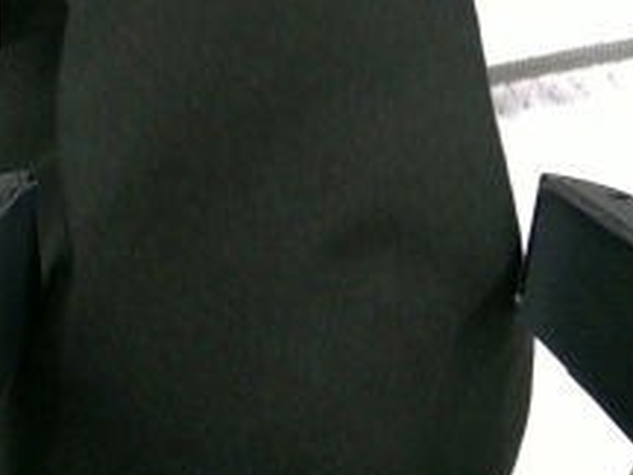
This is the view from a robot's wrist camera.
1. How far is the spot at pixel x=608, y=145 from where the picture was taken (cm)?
17.7 cm
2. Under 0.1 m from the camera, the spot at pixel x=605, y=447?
No
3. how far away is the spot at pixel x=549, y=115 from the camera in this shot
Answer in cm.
17.7 cm
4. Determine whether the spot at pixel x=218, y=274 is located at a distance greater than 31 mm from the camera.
Yes
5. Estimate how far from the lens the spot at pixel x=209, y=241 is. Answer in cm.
7.6 cm
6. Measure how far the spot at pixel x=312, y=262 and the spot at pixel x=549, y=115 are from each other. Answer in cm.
12.4 cm
